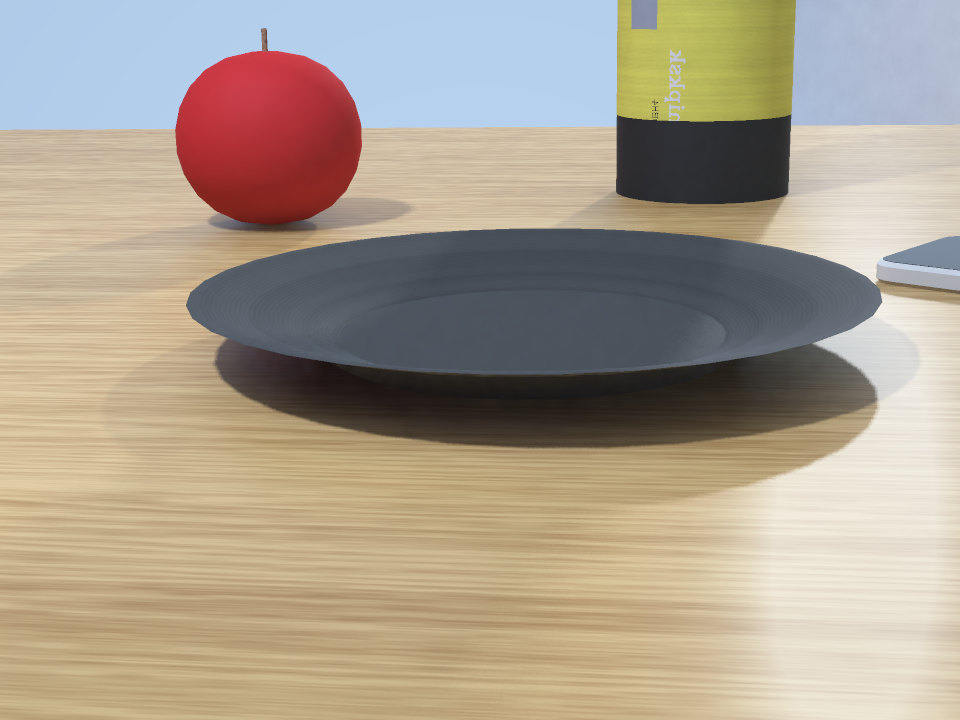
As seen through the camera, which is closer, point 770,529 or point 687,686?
point 687,686

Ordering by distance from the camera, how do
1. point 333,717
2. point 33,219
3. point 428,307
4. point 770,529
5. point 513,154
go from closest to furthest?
point 333,717
point 770,529
point 428,307
point 33,219
point 513,154

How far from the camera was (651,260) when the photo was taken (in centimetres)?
49.1

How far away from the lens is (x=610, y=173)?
0.810 meters

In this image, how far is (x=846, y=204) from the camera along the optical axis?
684 millimetres

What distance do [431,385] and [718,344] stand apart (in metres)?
0.091

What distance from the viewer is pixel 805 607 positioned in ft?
0.807

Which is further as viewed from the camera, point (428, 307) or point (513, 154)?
point (513, 154)

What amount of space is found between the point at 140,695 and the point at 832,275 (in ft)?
0.927

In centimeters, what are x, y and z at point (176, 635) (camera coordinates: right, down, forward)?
(-5.1, 4.6, 23.9)

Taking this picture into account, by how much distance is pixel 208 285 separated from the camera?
432 mm

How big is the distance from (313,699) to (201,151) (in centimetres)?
43.6

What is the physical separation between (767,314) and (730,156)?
0.280 meters

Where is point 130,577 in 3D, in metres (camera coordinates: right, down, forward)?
(-0.065, 0.040, 0.263)

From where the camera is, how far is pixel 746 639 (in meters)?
0.234

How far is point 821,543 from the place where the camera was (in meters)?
0.274

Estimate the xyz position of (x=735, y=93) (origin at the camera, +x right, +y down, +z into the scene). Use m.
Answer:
(0.122, -0.128, 0.680)

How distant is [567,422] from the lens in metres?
0.352

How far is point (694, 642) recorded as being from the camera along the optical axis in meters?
0.234

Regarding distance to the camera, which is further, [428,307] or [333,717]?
[428,307]

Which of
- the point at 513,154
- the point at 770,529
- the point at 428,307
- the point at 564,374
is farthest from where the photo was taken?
the point at 513,154

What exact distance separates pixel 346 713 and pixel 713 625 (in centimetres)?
6.6

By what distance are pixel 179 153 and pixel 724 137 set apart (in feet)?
0.845
